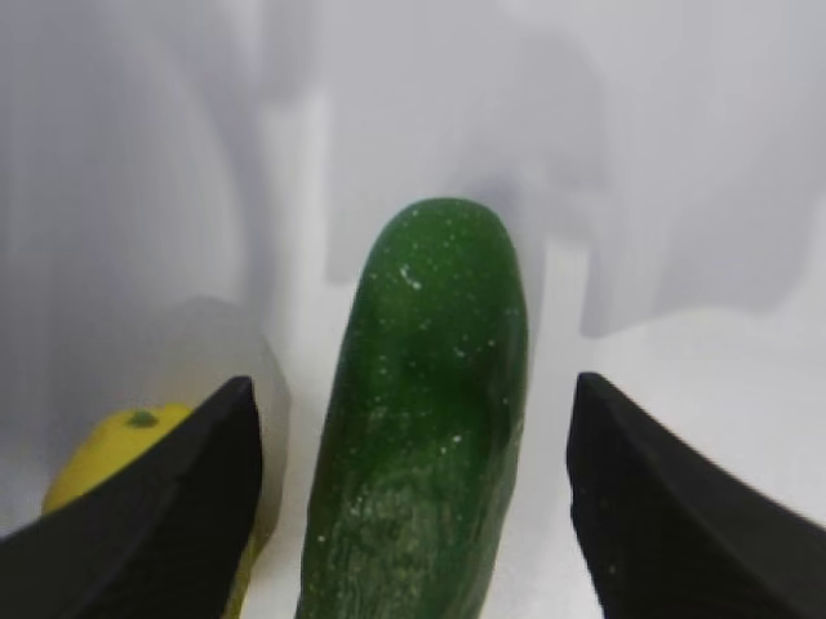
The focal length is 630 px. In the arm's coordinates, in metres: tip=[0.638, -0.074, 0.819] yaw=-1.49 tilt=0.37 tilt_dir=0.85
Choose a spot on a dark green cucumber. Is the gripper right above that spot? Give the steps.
Dark green cucumber: pixel (422, 428)
Where the gripper would land: (409, 418)
Gap right in the image: about 0.003 m
Gap up in the image: about -0.001 m
Image right, in the arm's axes = (cos(yaw), sin(yaw)) = (cos(-1.49), sin(-1.49)) = (0.081, -0.997)
Image up, in the arm's axes = (-sin(yaw), cos(yaw)) = (0.997, 0.081)
Move = gap right * image right + gap up * image up = 0.003 * (0.081, -0.997) + (-0.001) * (0.997, 0.081) = (-0.001, -0.003) m
Target = tip + move = (0.638, -0.074) + (-0.001, -0.003) = (0.637, -0.077) m
Length of the move = sqrt((-0.001)^2 + (-0.003)^2) = 0.003 m
Lined up (within 0.02 m)? 0.003 < 0.02, so yes
